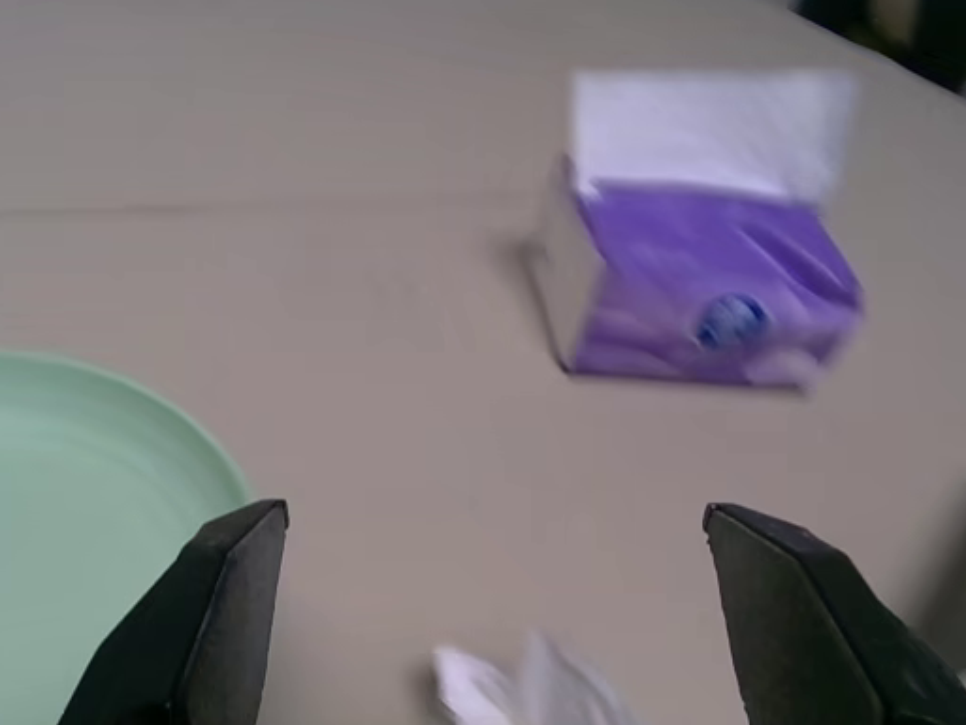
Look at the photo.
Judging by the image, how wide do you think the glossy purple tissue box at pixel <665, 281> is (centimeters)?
around 8.1 centimeters
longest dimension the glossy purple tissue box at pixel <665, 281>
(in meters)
around 0.144 meters
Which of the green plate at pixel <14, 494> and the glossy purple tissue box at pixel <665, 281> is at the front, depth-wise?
the green plate
